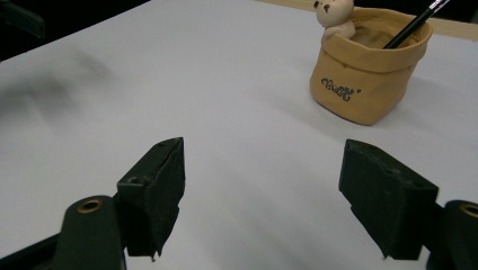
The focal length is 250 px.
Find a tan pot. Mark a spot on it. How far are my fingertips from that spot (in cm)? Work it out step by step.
Where the fingertips would meet: pixel (258, 149), depth ≈ 11.2 cm
Tan pot: pixel (366, 72), depth ≈ 18.9 cm
Ahead = object depth - fingertip depth = 18.9 - 11.2 = 7.7 cm
Right of the fingertips ≈ 9.0 cm
Down from the fingertips ≈ -5.5 cm
Straight-line distance = sqrt(ahead^2 + right^2 + down^2) = sqrt(7.7^2 + 9.0^2 + (-5.5)^2) = 13.1 cm
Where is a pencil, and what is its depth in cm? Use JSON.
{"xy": [415, 21], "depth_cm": 18.9}
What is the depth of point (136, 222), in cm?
6.8
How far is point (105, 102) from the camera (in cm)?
31.9
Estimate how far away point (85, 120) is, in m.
0.299
